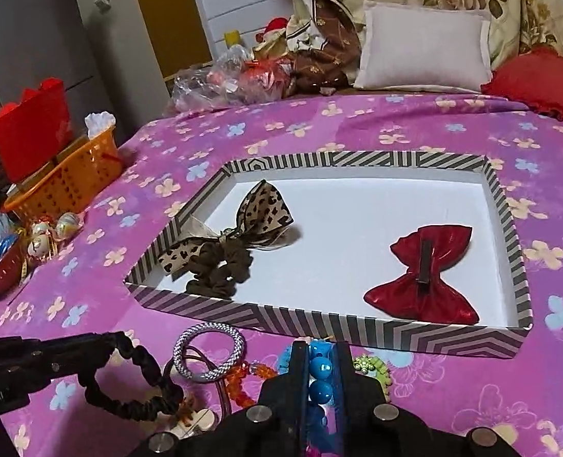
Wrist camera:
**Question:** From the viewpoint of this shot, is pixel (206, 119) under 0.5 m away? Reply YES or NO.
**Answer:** NO.

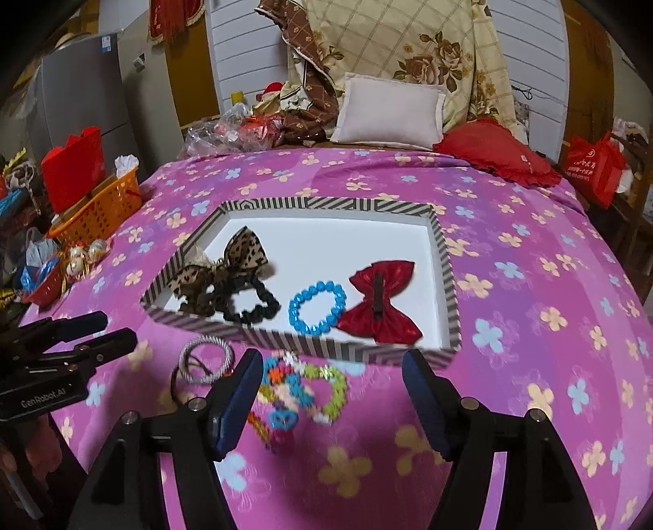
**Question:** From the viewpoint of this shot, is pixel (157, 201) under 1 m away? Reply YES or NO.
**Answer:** YES.

